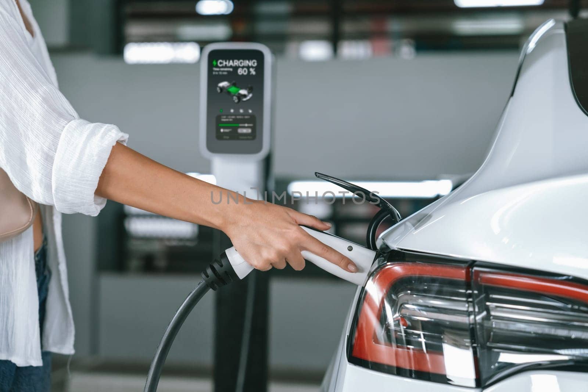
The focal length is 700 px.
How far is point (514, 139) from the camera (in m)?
1.02
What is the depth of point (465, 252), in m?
0.89
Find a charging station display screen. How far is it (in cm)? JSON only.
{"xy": [235, 101], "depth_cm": 156.6}
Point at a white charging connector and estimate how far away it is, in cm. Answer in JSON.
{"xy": [326, 265], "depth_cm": 102.4}
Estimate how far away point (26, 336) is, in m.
1.13
